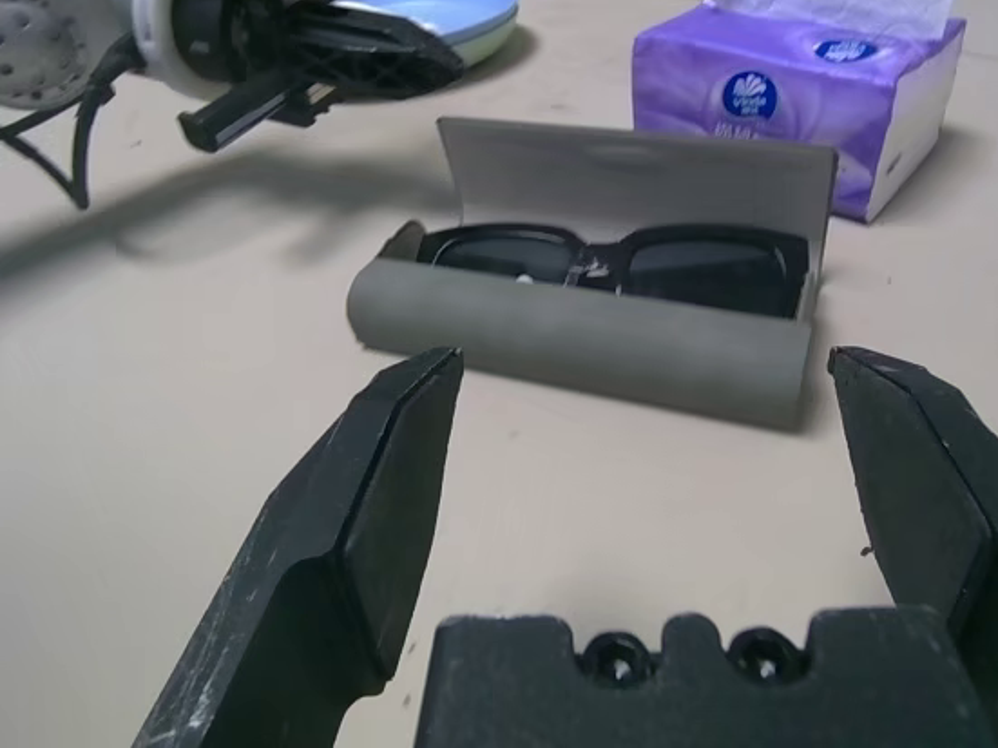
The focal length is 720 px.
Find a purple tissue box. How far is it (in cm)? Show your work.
Position in the image: (718, 73)
Endpoints: (634, 105), (940, 121)
Span in the image = sqrt((940 - 634)^2 + (121 - 105)^2) = 306 px
True span ≈ 13.8 cm
Distance = focal length * true span / span in the image = 720 * 13.8 / 306 = 32.5 cm
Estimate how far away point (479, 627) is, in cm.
6.3
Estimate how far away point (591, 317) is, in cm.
22.0
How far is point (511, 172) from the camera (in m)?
0.293
